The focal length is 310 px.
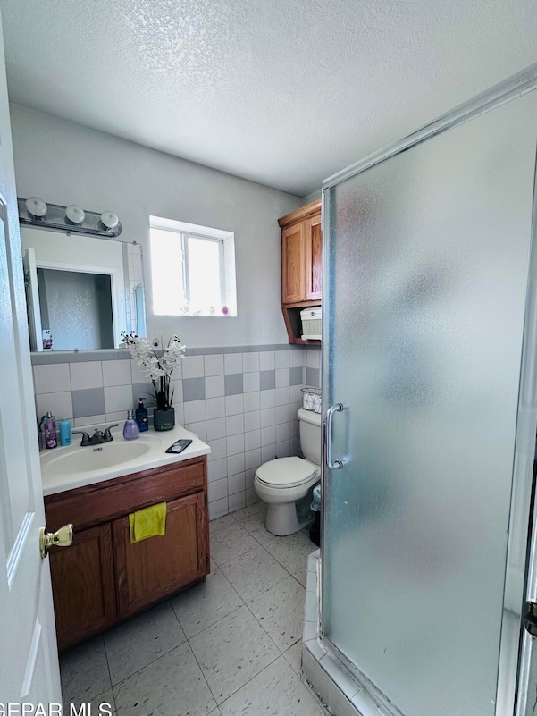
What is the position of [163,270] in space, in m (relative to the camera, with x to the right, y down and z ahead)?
(-0.67, -0.56, 2.02)

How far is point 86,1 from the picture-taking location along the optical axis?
3.31ft

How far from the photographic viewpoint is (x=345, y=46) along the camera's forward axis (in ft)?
3.80

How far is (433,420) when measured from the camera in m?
0.83

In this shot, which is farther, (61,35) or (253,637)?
(253,637)

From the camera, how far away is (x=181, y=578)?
150 cm

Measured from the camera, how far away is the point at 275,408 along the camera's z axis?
8.07 ft

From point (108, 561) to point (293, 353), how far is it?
5.78ft

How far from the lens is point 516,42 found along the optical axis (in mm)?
1145

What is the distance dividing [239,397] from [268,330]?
557 millimetres

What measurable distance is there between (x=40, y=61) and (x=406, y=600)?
89.7 inches

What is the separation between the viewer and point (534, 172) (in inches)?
24.7

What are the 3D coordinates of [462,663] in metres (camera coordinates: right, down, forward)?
(0.51, 0.81, 0.80)

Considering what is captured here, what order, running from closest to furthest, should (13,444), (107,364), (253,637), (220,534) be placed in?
(13,444) → (253,637) → (107,364) → (220,534)

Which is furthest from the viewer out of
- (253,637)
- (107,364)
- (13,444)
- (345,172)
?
(107,364)

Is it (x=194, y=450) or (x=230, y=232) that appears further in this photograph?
(x=230, y=232)

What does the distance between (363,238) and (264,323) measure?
1.41m

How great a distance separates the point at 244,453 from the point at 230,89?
2075mm

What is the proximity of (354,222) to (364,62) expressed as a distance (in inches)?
28.7

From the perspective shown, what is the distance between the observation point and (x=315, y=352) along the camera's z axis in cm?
251

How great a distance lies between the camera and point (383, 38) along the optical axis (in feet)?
3.72

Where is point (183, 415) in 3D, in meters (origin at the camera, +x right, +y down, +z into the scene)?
(-0.55, 0.37, 2.01)

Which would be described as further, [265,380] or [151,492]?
[265,380]
